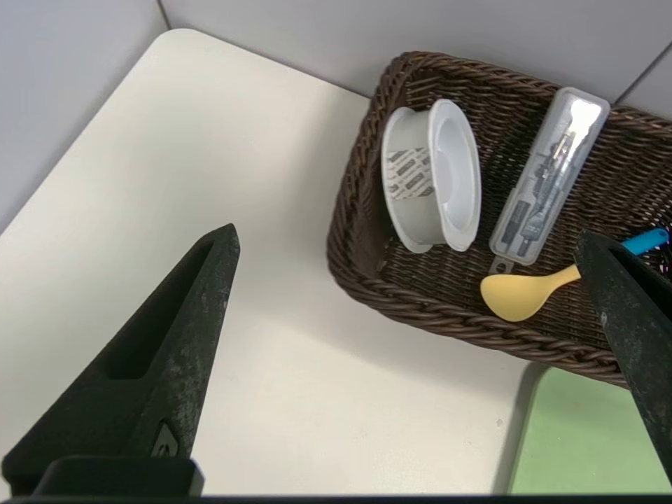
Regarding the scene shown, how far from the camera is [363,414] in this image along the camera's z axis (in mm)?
331

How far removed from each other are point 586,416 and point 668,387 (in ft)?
0.996

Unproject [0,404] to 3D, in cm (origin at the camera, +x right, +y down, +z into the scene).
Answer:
(-23.1, 10.6, 32.7)

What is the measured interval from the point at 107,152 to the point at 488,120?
0.323m

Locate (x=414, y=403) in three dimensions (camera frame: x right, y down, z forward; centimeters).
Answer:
(6.0, 11.4, 33.5)

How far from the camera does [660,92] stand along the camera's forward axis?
0.973 ft

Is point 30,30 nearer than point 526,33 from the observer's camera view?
No

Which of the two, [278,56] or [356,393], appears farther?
[278,56]

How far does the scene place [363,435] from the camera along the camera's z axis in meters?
0.326

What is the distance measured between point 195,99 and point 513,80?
0.280m

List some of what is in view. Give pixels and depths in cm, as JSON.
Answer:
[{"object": "white cup", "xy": [430, 185], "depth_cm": 28.5}, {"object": "yellow-headed utensil", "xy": [519, 296], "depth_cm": 35.1}, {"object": "grey case", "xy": [549, 174], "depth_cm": 31.1}]

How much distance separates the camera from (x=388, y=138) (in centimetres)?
29.6

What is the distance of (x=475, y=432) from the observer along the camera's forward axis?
1.077 feet

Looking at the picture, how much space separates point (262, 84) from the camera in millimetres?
436

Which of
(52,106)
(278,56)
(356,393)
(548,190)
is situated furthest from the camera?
(278,56)

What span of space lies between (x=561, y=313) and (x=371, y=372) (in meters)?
0.161

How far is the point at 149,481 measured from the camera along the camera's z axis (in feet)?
0.195

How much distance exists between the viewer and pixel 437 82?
34.4cm
